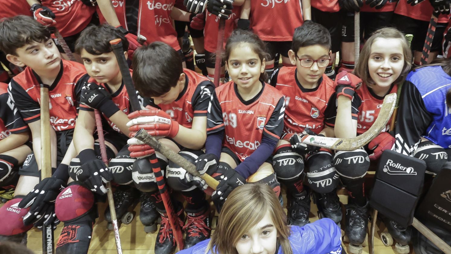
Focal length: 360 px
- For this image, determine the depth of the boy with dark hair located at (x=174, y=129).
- Its depth is about 1.44 meters.
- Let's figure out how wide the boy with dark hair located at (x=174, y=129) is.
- Maybe 0.34 meters.
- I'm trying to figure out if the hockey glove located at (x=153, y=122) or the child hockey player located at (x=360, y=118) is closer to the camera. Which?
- The closer one is the hockey glove.
